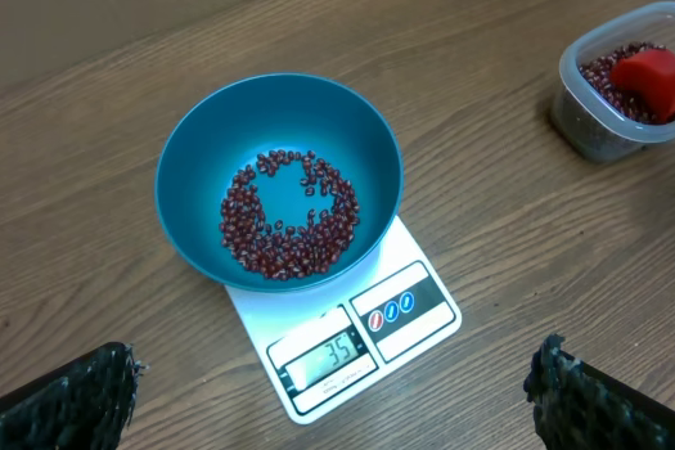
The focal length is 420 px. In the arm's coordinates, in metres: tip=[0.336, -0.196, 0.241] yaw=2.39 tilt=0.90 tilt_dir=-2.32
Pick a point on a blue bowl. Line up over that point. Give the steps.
Blue bowl: pixel (210, 156)
Going straight down, the gripper lands at: (334, 403)
Gap right in the image ≈ -0.101 m
Gap up in the image ≈ 0.175 m
Image right, in the arm's axes = (cos(yaw), sin(yaw)) = (cos(2.39), sin(2.39)) = (-0.731, 0.683)
Image up, in the arm's axes = (-sin(yaw), cos(yaw)) = (-0.683, -0.731)
Move = gap right × image right + gap up × image up = -0.101 × (-0.731, 0.683) + 0.175 × (-0.683, -0.731) = (-0.046, -0.197) m
Goal = tip + move = (0.336, -0.196) + (-0.046, -0.197) = (0.290, -0.393) m
Distance to move = √((-0.046)² + (-0.197)²) = 0.202 m
Lined up already (within 0.02 m)? 0.202 ≥ 0.02, so no
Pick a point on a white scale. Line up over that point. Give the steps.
White scale: pixel (404, 306)
Going straight down, the gripper lands at: (334, 403)
Gap right in the image ≈ 0.053 m
Gap up in the image ≈ 0.070 m
Image right, in the arm's axes = (cos(yaw), sin(yaw)) = (cos(2.39), sin(2.39)) = (-0.731, 0.683)
Image up, in the arm's axes = (-sin(yaw), cos(yaw)) = (-0.683, -0.731)
Move = gap right × image right + gap up × image up = 0.053 × (-0.731, 0.683) + 0.070 × (-0.683, -0.731) = (-0.087, -0.015) m
Goal = tip + move = (0.336, -0.196) + (-0.087, -0.015) = (0.249, -0.211) m
Distance to move = √((-0.087)² + (-0.015)²) = 0.088 m
Lined up already (within 0.02 m)? 0.088 ≥ 0.02, so no
